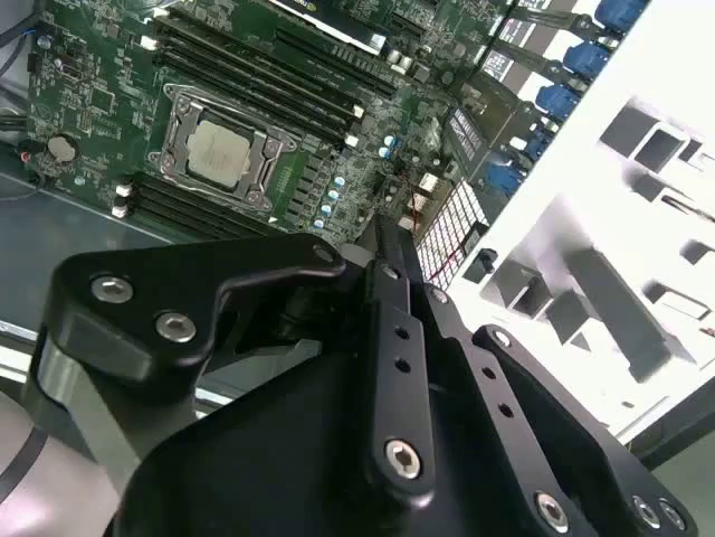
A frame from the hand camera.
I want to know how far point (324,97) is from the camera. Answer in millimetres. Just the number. 316
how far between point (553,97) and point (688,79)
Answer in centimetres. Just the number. 20.4
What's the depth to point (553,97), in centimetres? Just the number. 19.8
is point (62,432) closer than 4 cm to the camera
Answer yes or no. no
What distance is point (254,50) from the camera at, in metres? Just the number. 0.302
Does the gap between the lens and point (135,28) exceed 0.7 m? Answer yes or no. no
